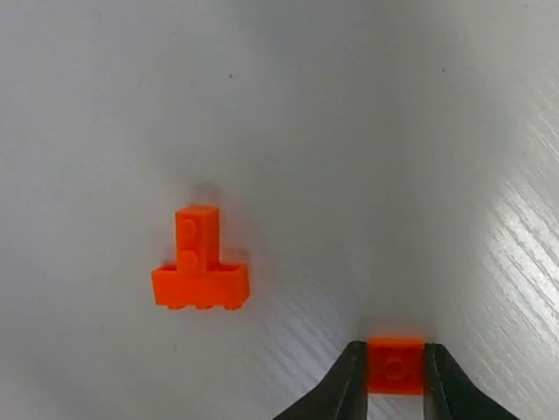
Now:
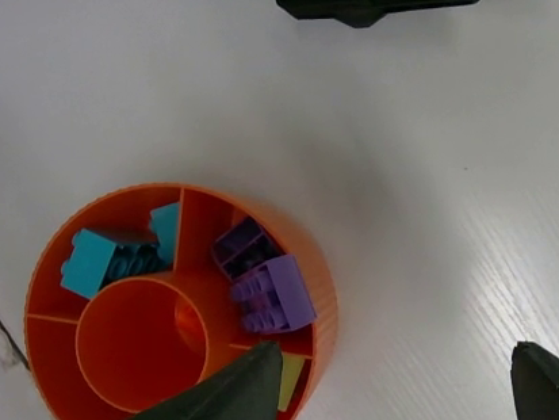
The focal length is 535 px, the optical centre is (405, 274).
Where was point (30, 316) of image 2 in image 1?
out of view
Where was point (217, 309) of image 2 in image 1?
moved
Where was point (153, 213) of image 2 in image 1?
out of view
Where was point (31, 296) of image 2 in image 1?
out of view
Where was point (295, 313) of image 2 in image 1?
moved
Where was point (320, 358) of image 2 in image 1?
out of view
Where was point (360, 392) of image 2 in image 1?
out of view
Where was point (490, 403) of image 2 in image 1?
out of view
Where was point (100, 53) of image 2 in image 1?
out of view
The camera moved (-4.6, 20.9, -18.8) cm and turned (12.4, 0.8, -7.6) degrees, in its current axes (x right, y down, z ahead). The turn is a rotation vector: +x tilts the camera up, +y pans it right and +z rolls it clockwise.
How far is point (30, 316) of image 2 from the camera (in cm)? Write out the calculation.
Same point in image 1: out of view, so can't triangulate
Depth by eye: about 26.0 cm
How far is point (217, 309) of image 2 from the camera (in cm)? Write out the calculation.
Same point in image 1: it moved, so can't triangulate
Depth by eye: about 25.0 cm
